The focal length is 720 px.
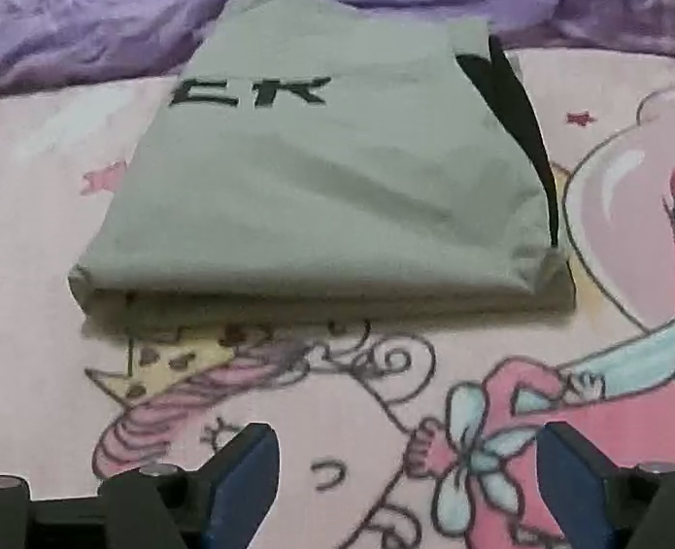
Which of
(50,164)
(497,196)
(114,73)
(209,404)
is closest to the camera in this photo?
(209,404)

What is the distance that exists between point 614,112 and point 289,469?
396 millimetres

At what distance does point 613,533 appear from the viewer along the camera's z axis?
0.09 m

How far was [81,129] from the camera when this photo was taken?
0.64 metres

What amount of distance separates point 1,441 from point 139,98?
16.64 inches

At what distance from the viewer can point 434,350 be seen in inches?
13.88

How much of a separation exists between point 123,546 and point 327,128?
0.39 metres

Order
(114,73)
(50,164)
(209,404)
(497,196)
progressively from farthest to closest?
(114,73) > (50,164) > (497,196) > (209,404)

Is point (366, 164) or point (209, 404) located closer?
point (209, 404)

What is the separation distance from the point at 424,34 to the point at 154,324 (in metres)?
0.31

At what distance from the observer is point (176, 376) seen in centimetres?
35.8

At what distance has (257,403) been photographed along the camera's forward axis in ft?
1.11

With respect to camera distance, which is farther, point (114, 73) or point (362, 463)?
point (114, 73)

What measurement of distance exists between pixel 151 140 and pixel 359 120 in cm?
13.7

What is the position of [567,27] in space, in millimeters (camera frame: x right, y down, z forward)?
(223, -244, 659)

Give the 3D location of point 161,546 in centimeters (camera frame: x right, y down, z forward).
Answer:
(-2.0, 3.1, 7.7)

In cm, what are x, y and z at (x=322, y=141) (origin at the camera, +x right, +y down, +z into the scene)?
(-0.9, -8.0, 43.0)

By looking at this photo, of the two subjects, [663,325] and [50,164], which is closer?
[663,325]

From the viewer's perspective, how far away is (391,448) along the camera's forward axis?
30.6cm

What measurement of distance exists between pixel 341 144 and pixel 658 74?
1.118ft

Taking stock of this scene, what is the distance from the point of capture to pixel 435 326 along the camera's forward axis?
36.5cm

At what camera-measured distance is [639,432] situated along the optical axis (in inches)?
11.45

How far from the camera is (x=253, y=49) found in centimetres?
56.3
